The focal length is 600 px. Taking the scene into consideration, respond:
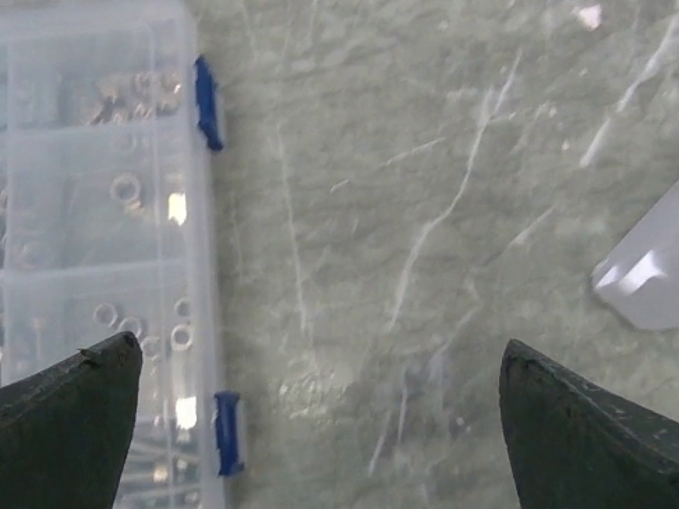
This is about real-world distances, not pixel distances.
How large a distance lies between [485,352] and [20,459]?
175 mm

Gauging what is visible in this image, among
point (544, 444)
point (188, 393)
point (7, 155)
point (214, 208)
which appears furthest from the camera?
point (214, 208)

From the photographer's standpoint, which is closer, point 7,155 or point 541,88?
point 7,155

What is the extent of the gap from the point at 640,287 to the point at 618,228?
5.1cm

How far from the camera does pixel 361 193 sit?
9.81 inches

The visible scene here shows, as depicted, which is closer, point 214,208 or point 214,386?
point 214,386

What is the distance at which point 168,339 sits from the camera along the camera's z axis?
0.197m

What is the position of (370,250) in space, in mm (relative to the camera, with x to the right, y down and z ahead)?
(12, -2, 243)

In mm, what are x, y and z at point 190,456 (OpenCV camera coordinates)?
(-47, 64, 187)

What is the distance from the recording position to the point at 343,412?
0.229 m

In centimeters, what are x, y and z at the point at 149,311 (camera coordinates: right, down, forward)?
(-6.3, 1.9, 19.9)

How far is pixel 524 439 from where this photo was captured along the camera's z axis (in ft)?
0.410

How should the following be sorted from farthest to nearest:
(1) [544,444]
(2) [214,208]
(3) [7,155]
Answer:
(2) [214,208] → (3) [7,155] → (1) [544,444]

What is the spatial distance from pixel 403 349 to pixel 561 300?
0.065 m

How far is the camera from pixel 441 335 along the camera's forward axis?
234mm

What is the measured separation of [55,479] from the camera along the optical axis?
103 millimetres

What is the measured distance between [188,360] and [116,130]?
3.38 inches

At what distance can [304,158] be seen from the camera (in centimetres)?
25.4

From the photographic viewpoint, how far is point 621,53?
259mm

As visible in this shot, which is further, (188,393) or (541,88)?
(541,88)

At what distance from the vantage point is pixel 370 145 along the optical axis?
254mm

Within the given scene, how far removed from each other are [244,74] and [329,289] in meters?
0.102

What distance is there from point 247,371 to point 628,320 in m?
0.150
